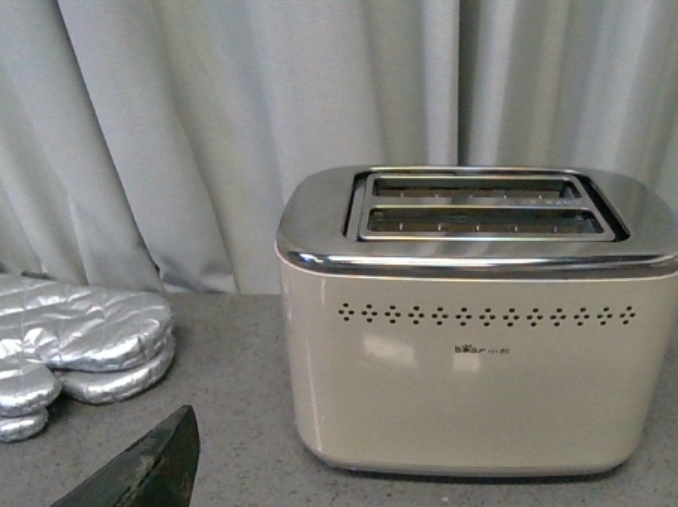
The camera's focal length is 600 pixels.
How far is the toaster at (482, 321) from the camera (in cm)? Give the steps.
Real size ≈ 22.8 cm
Opposite edges: (285, 321), (674, 321)
Size in the image = 674 - 285 = 389 px
Distance = focal length · real size / size in the image = 600 · 22.8 / 389 = 35.2 cm
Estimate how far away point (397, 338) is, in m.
0.343
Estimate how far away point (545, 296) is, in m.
0.324
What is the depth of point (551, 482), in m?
0.413
